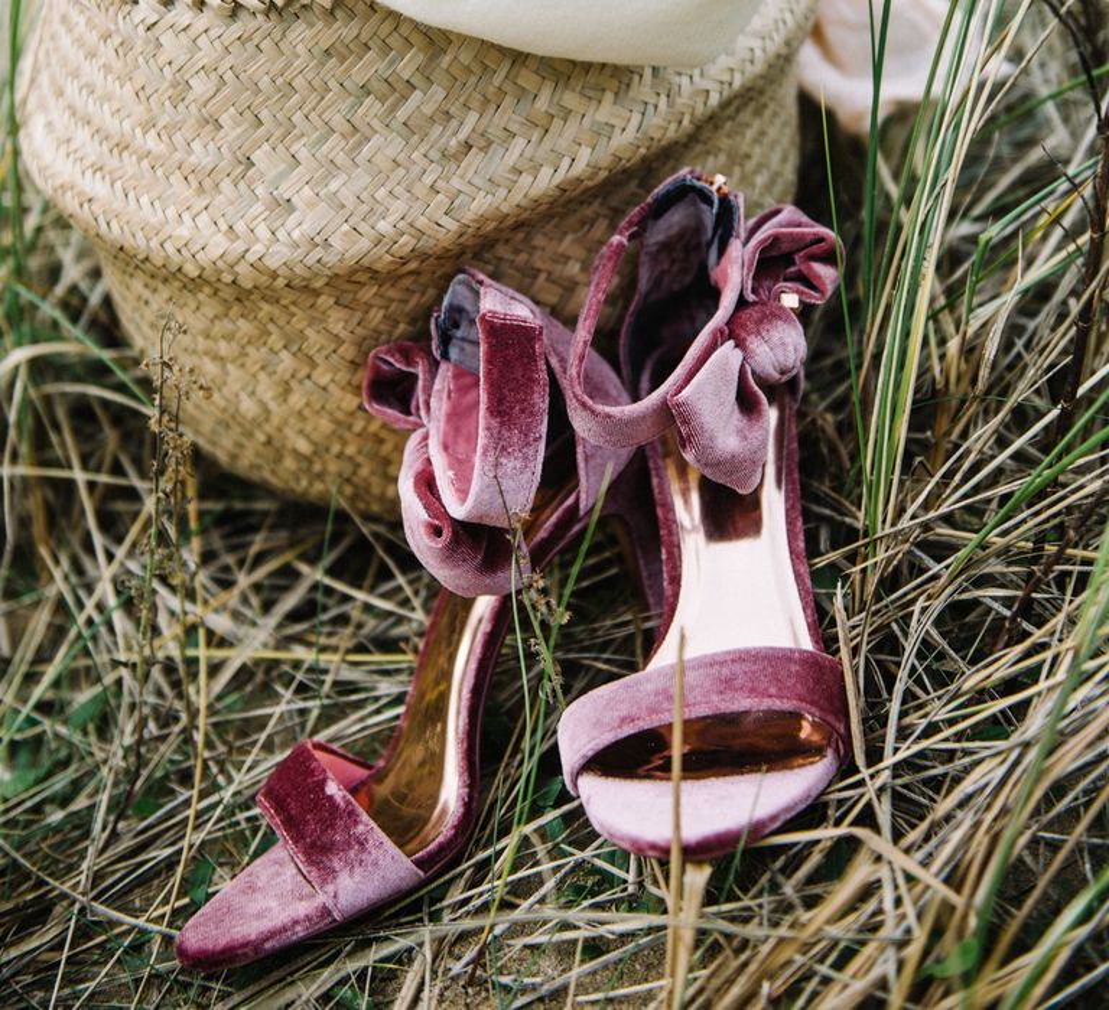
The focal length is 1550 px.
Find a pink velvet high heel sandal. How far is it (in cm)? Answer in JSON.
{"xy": [471, 550], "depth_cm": 48.5}
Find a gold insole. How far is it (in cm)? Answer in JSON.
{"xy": [729, 621], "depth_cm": 49.7}
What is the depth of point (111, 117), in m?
0.513
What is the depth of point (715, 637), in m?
0.495
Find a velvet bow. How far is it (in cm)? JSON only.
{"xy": [754, 348], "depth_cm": 48.2}
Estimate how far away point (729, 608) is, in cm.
50.1
